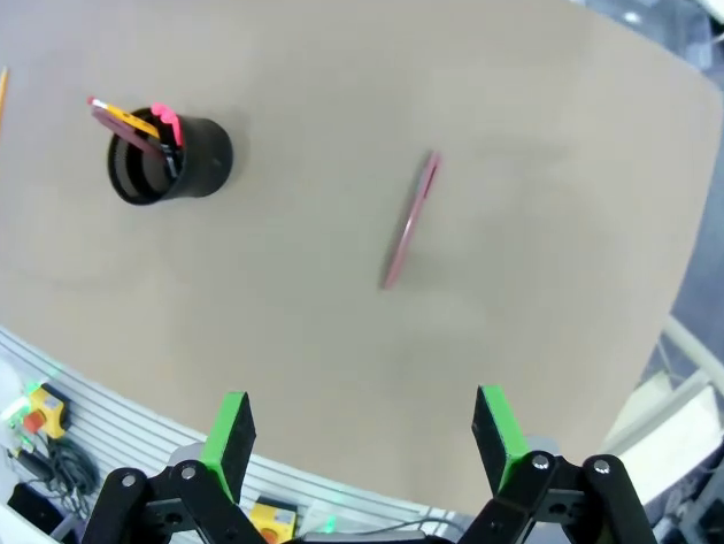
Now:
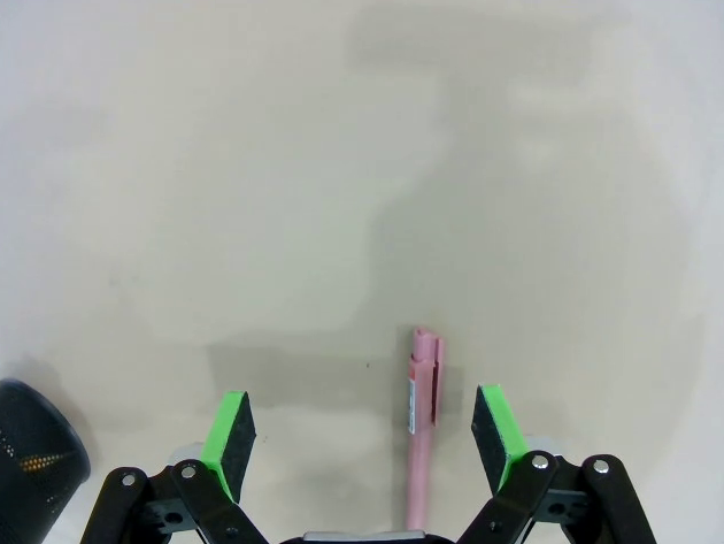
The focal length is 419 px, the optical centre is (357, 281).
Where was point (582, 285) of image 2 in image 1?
[501, 160]
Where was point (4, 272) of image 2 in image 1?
[251, 65]
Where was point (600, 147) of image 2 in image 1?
[521, 113]
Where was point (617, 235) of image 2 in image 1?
[520, 147]
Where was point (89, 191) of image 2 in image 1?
[328, 53]
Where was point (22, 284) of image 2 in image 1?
[261, 75]
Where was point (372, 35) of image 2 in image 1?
[455, 49]
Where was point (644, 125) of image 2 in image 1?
[542, 112]
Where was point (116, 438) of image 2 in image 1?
[261, 166]
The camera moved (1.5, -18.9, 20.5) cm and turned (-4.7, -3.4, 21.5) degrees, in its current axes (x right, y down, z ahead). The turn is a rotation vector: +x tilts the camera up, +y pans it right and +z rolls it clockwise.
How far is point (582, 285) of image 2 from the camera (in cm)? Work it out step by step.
In image 1: (501, 160)
Lens distortion: too large to triangulate
Estimated depth: about 14.2 cm
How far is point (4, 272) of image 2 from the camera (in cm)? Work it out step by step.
In image 1: (251, 65)
Lens distortion: too large to triangulate
Estimated depth: about 15.5 cm
